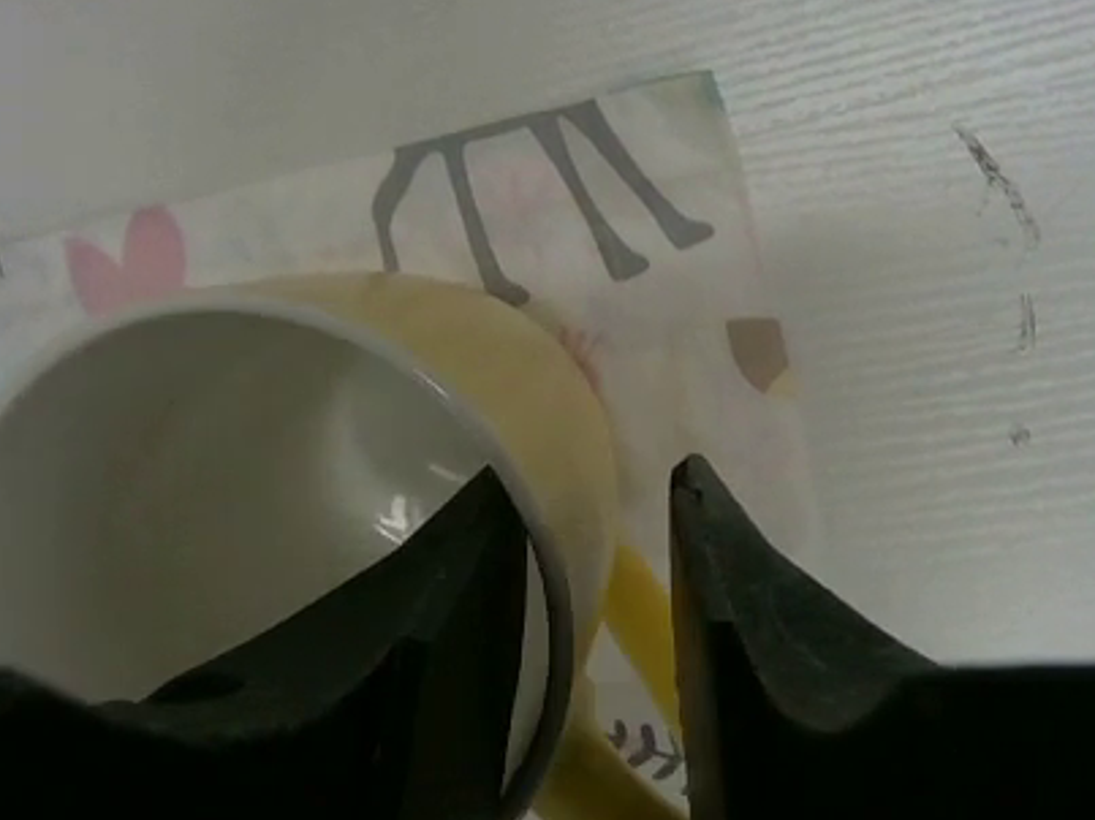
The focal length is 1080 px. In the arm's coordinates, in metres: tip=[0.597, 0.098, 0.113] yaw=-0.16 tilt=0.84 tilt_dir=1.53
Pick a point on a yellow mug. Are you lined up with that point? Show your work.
Yellow mug: at (210, 457)
Where the gripper would land if lowered straight down: (657, 415)
Gap right in the picture ≈ -0.067 m
Gap up in the picture ≈ -0.001 m
Picture right, in the arm's axes = (cos(yaw), sin(yaw)) = (cos(-0.16), sin(-0.16)) = (0.987, -0.159)
Picture up, in the arm's axes = (-sin(yaw), cos(yaw)) = (0.159, 0.987)
Move = gap right × picture right + gap up × picture up = -0.067 × (0.987, -0.159) + (-0.001) × (0.159, 0.987) = (-0.066, 0.010) m
Target = tip + move = (0.597, 0.098) + (-0.066, 0.010) = (0.531, 0.108) m
Length of the move = √((-0.066)² + 0.010²) = 0.067 m
Lined up (within 0.02 m)? 0.067 ≥ 0.02, so no
